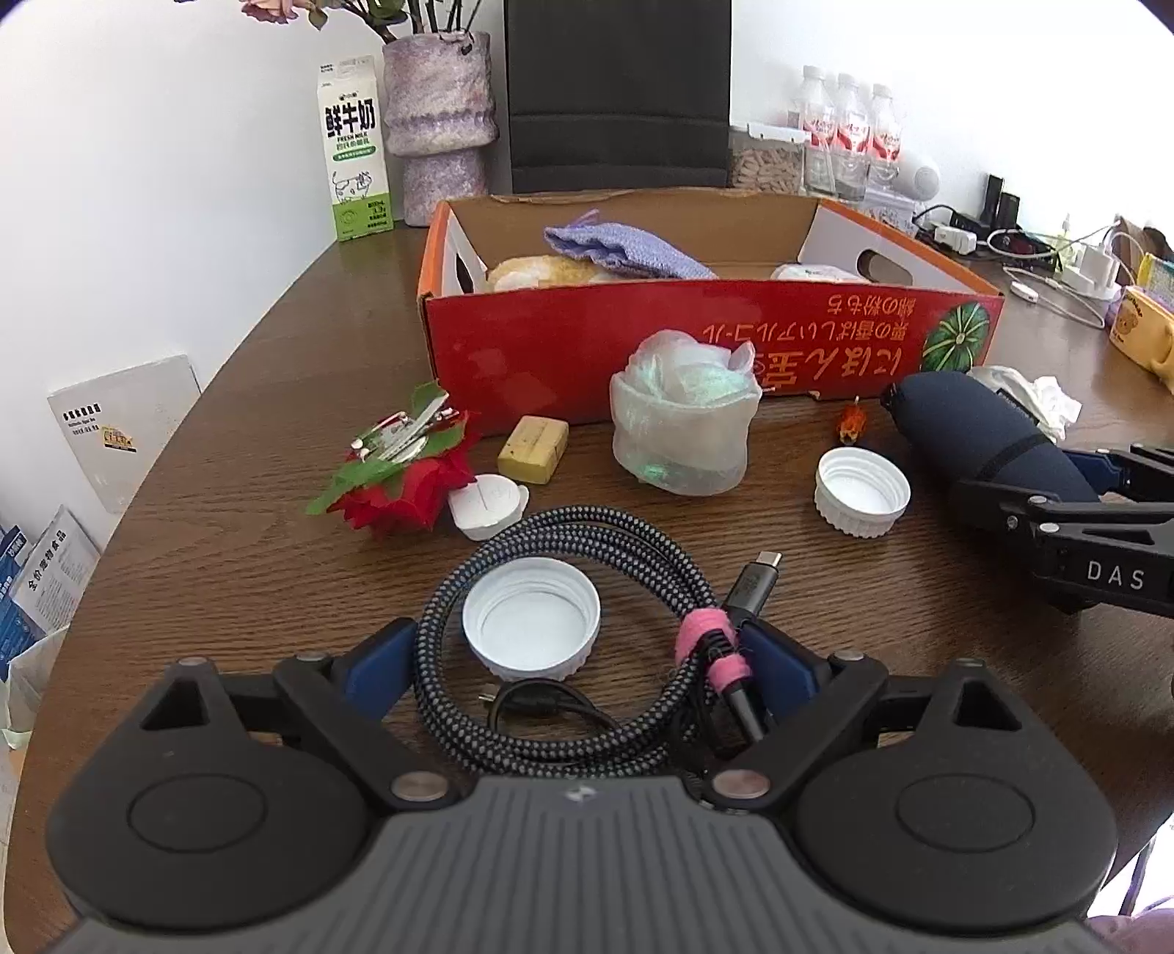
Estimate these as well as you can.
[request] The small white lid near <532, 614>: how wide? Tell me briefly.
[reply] The small white lid near <532, 614> measures 4.1 cm across.
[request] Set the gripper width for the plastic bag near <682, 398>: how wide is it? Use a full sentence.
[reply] The real width of the plastic bag near <682, 398> is roughly 5.2 cm.
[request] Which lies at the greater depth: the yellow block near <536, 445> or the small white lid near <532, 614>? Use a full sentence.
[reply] Of the two, the yellow block near <536, 445> and the small white lid near <532, 614>, the farther is the yellow block.
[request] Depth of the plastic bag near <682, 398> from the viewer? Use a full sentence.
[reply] From the lens, the plastic bag near <682, 398> is about 18.8 cm away.
